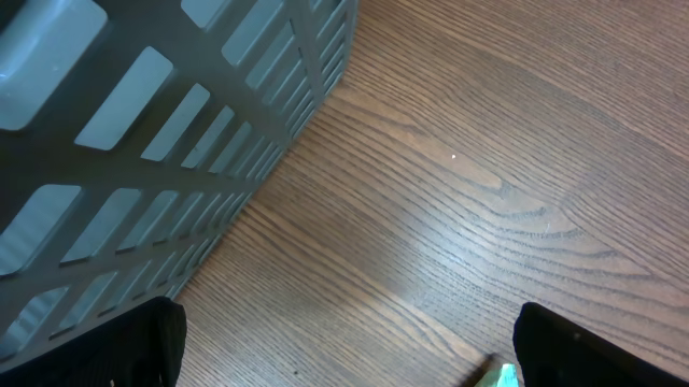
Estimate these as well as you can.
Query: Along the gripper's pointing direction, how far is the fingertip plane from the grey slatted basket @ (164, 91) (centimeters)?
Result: 3
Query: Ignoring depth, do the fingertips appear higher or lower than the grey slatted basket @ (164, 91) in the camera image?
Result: lower
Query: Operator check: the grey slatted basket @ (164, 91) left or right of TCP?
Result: left
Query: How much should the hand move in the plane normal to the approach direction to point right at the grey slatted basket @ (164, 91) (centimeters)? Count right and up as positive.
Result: (-5, 5)
